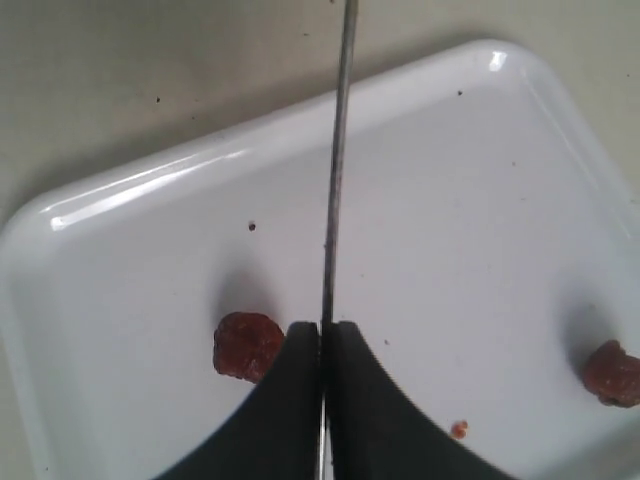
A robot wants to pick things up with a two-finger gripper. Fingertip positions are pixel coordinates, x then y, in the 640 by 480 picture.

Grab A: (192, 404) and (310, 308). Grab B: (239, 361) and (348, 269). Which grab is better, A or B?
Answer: A

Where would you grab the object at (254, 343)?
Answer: [[201, 399], [291, 299]]

